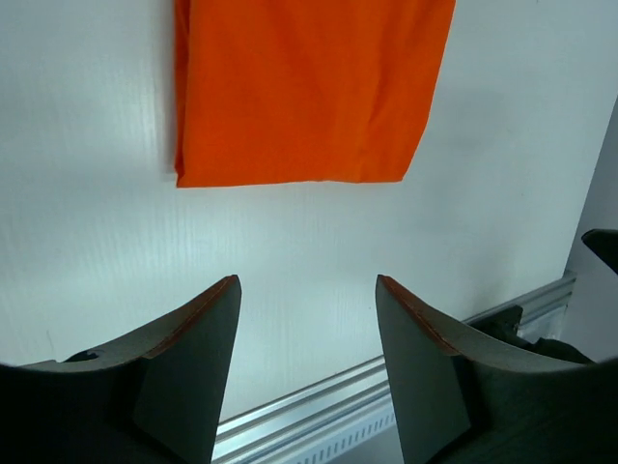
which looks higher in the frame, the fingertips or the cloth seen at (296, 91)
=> the cloth seen at (296, 91)
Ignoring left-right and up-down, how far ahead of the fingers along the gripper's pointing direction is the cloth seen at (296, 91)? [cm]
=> 15.1
